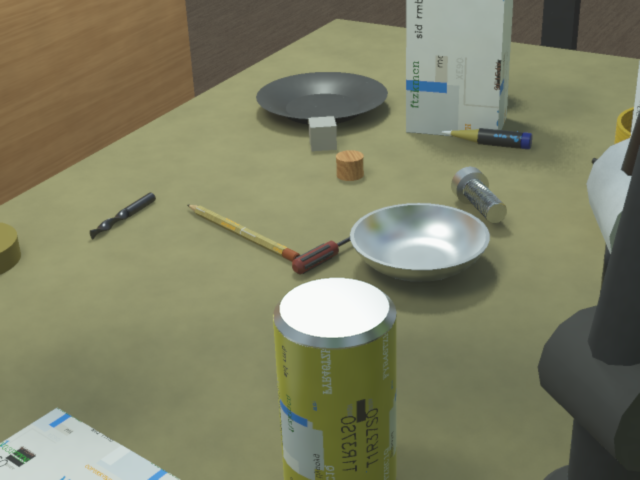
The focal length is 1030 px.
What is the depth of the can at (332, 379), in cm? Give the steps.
Real size ≈ 6.4 cm
Endpoints: (277, 379), (396, 379)
Apparent size = 396 - 277 = 119 px
Depth = focal length * real size / apparent size = 1030 * 6.4 / 119 = 55.4 cm
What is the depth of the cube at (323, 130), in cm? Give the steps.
Real size ≈ 3.3 cm
Endpoints: (323, 117), (323, 150)
Apparent size = 150 - 117 = 33 px
Depth = focal length * real size / apparent size = 1030 * 3.3 / 33 = 103.0 cm
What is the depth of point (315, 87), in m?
1.165
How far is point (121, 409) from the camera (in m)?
0.675
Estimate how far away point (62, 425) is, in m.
0.629
